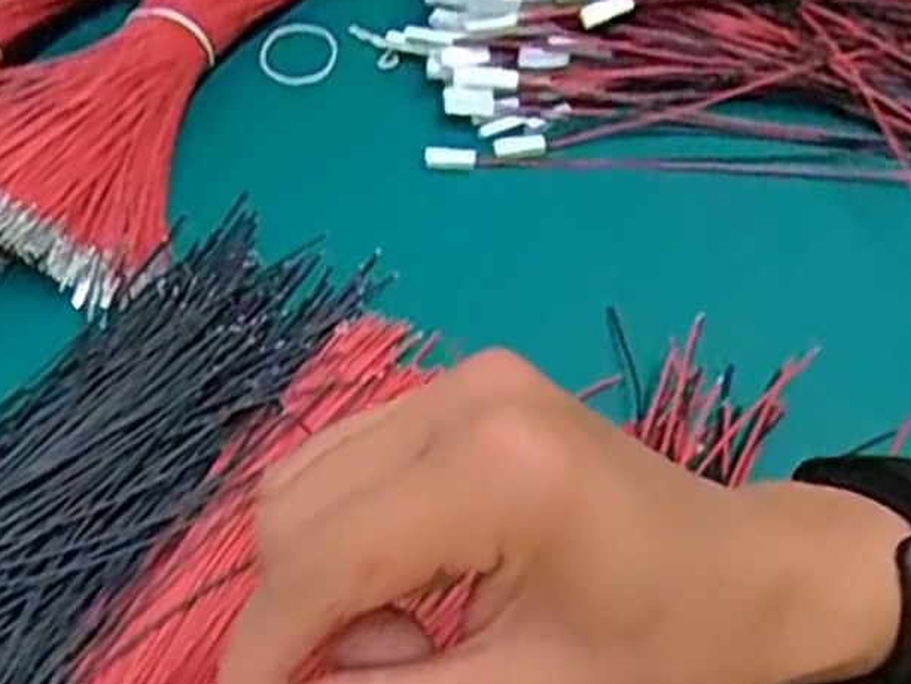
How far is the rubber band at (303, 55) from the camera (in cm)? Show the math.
Edges: (258, 55), (338, 55)
Physical size ≈ 3.4 cm
Size in pixels = 338 - 258 = 80 px
Focal length ≈ 1190 px
Depth = focal length * physical size / size in pixels = 1190 * 3.4 / 80 = 50.6 cm
